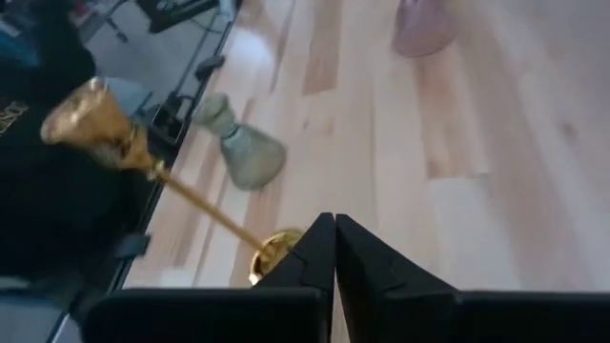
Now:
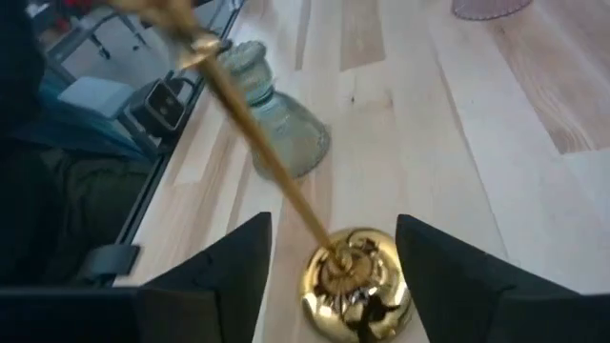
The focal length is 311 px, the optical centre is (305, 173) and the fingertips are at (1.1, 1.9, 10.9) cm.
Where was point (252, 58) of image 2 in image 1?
[219, 107]
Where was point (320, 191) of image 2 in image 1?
[273, 198]
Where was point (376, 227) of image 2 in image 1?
[299, 227]
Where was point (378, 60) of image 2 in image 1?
[330, 89]
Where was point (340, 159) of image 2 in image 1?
[290, 174]
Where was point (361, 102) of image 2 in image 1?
[312, 127]
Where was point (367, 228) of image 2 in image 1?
[295, 228]
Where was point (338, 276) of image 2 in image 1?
[270, 262]
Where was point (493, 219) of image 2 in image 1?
[377, 224]
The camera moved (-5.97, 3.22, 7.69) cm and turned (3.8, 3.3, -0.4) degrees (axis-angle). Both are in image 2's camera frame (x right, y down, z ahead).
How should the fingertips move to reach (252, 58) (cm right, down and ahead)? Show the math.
Same point in image 1: (219, 107)
Lens distortion: small
Without the rotation = (219, 107) rotated by (-3.8, -3.3, 0.4) degrees = (201, 127)
Disparity in y = 127 - 58 = 69 px
Pixels from centre = 127 - 173 = -46 px
Depth = (focal length * move down - pixels from centre * move ahead) / disparity = (311 * 3.22 - (-46) * 7.69) / 69 = (1001.42 - (-353.74)) / 69 = 1355.16 / 69 = 19.6 cm
Right of the camera = (x - centre x) * depth / focal length = (252 - 305) * 19.6 / 311 = -3.3 cm
Down from the camera = (y - centre y) * depth / focal length = (58 - 173) * 19.6 / 311 = -7.2 cm
Offset = (right, down, depth) - fingertips = (-3.3, -7.2, 19.6) - (1.1, 1.9, 10.9) = (-4.4, -9.1, 8.7) cm
Between the fingers? no
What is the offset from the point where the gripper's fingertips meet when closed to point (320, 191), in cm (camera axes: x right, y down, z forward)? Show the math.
Same point in image 1: (273, 198)
Lens distortion: small
Without the rotation = (273, 198) rotated by (-3.8, -3.3, 0.4) degrees = (254, 219)
Disparity in x = 254 - 320 = -66 px
Pixels from centre = 254 - 305 = -51 px
Depth = (focal length * move right - pixels from centre * move ahead) / disparity = (311 * (-5.97) - (-51) * 7.69) / (-66) = (-1856.67 - (-392.19)) / (-66) = -1464.48 / (-66) = 22.2 cm
Right of the camera = (x - centre x) * depth / focal length = (320 - 305) * 22.2 / 311 = 1.1 cm
Down from the camera = (y - centre y) * depth / focal length = (191 - 173) * 22.2 / 311 = 1.3 cm
Offset = (right, down, depth) - fingertips = (1.1, 1.3, 22.2) - (1.1, 1.9, 10.9) = (0.0, -0.6, 11.3) cm
Between the fingers? no
